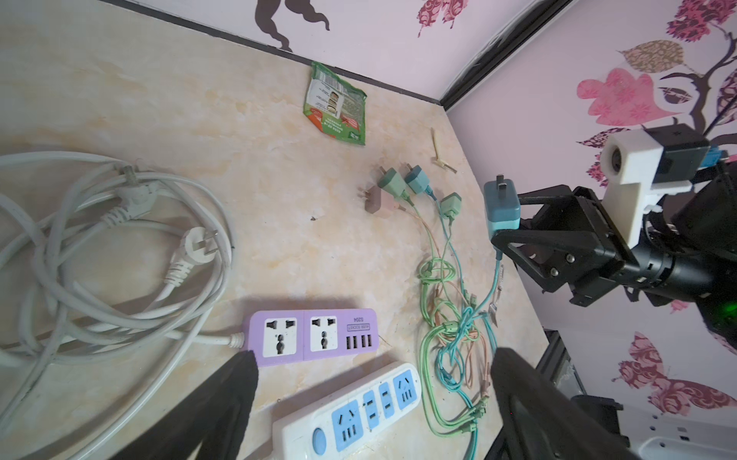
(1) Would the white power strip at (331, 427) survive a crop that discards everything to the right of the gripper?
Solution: Yes
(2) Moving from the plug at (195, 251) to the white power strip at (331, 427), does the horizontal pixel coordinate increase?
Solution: Yes
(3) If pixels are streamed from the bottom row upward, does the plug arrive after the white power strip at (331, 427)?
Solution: Yes
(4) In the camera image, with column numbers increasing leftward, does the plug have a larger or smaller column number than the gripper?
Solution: Larger
